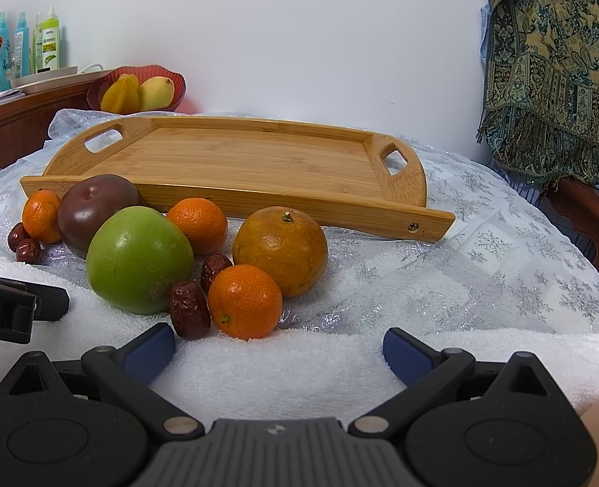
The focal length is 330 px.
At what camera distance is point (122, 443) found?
0.044m

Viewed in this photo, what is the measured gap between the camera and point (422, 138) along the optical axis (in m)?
0.741

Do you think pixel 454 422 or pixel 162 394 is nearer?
pixel 454 422

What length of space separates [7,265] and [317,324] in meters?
0.209

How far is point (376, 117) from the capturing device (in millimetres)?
730

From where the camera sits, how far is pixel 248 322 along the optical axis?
0.142 metres

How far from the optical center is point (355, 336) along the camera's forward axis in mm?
159

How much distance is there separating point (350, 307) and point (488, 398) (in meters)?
0.122

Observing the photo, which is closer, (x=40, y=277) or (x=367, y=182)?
(x=40, y=277)

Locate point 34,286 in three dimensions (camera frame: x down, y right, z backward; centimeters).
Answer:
(1.8, -11.7, -10.9)

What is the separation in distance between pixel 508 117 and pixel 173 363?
0.717 metres

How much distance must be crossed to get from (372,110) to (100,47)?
744 mm

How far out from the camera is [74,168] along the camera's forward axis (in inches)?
10.70

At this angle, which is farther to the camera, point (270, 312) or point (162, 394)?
point (270, 312)

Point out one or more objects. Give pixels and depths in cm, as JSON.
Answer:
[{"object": "green fruit", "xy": [138, 264], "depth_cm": 13.9}, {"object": "large orange", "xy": [281, 249], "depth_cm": 16.2}]

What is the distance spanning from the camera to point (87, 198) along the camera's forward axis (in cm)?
17.9

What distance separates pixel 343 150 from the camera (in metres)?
0.397

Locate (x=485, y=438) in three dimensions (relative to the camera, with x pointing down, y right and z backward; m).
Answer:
(0.037, 0.037, -0.047)
